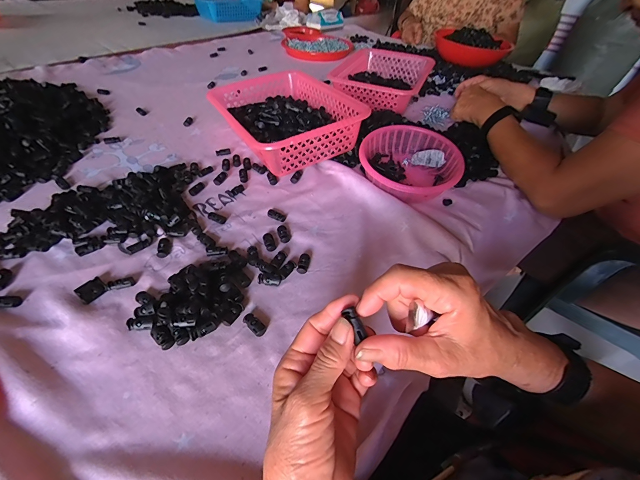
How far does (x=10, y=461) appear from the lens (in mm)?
240

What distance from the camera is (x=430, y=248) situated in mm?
434

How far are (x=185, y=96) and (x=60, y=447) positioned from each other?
71.9 centimetres

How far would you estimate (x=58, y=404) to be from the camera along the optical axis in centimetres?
27.6

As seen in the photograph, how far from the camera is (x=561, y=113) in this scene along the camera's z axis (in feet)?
2.27

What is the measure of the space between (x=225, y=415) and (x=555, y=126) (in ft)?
2.82

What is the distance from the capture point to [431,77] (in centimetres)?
90.6

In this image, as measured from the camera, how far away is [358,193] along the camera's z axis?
51.1cm

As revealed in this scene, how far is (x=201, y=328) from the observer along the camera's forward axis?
32.6cm

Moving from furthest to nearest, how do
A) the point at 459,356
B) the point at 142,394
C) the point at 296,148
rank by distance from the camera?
the point at 296,148, the point at 142,394, the point at 459,356

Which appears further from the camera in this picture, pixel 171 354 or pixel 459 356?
pixel 171 354

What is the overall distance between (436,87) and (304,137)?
561mm

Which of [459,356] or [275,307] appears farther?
[275,307]

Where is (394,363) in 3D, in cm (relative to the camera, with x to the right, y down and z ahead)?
(5.1, 8.5, 21.5)

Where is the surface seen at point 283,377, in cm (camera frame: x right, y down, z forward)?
(-2.7, 10.2, 23.2)

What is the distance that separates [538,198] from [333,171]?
13.80 inches

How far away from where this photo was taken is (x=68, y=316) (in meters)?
0.33

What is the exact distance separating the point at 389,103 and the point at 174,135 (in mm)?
459

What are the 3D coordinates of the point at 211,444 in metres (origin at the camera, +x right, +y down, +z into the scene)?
(-0.092, 0.173, 0.264)

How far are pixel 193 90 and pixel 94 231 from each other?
50.6 cm

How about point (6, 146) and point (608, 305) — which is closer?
point (6, 146)

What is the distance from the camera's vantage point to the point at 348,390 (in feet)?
0.84

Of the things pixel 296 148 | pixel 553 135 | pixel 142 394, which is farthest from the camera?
pixel 553 135
